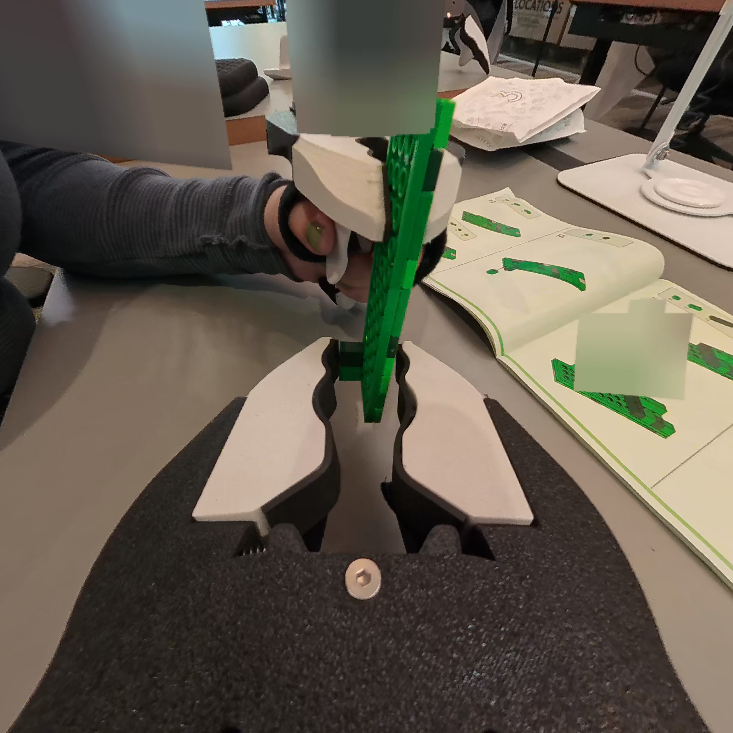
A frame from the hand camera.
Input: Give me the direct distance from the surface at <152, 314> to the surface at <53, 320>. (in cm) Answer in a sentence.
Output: My estimate is 7.5 cm.
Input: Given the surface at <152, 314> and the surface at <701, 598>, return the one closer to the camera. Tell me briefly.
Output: the surface at <701, 598>
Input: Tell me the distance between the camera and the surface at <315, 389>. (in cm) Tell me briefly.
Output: Looks like 9.6 cm.
